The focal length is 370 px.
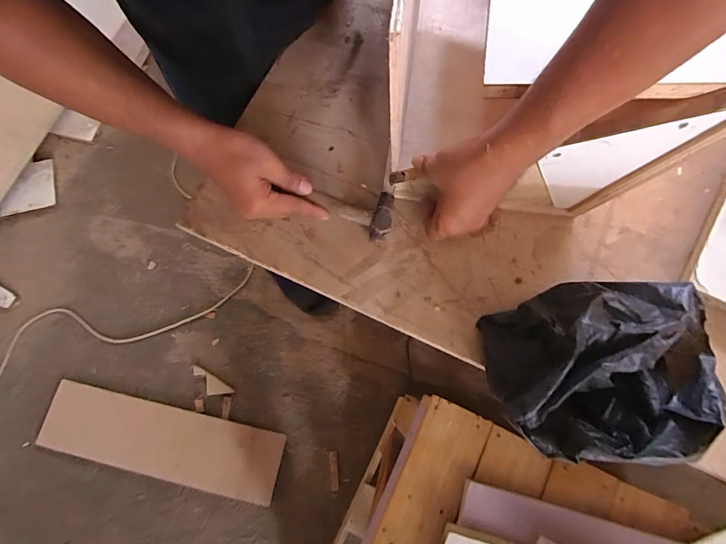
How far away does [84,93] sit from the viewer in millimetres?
325

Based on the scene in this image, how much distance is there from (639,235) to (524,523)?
39.4 centimetres

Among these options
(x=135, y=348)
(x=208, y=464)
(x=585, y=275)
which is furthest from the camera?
(x=135, y=348)

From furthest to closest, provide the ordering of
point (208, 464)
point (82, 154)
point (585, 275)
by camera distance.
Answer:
1. point (82, 154)
2. point (208, 464)
3. point (585, 275)

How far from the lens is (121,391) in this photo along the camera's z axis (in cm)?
108.6

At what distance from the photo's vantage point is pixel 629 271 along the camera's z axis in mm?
450

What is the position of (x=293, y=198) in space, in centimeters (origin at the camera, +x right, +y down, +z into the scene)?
(-7.8, -8.1, 41.1)

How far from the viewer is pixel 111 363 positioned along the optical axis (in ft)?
3.674

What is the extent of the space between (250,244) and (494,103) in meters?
0.362

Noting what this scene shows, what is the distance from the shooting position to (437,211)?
392 mm

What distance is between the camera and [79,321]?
3.843 ft

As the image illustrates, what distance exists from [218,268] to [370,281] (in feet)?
2.989

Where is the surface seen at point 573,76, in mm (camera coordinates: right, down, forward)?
(137, -127, 252)

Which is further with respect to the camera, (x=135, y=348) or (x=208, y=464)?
(x=135, y=348)

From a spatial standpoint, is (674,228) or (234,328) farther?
(234,328)

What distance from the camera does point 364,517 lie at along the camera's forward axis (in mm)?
886

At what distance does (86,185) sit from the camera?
48.33 inches

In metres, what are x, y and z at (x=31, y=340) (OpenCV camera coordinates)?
(-1.037, 0.214, 1.119)

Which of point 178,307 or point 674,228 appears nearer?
point 674,228

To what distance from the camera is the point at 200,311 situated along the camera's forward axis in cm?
117.4

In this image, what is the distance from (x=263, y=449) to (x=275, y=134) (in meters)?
0.887

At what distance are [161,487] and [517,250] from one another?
111.5cm

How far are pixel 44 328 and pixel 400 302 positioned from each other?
1260mm
